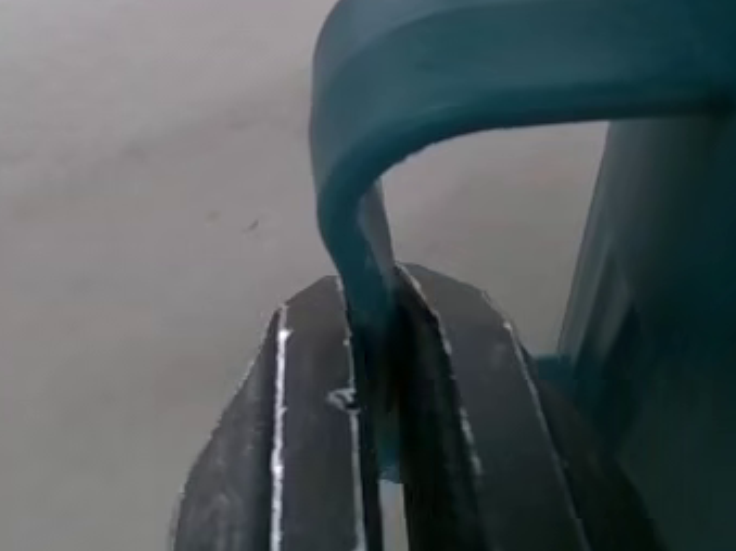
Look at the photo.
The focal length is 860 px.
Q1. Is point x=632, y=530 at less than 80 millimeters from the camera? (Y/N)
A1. Y

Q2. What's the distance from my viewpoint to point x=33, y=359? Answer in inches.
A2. 5.5 inches

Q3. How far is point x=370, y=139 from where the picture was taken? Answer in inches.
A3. 2.6 inches

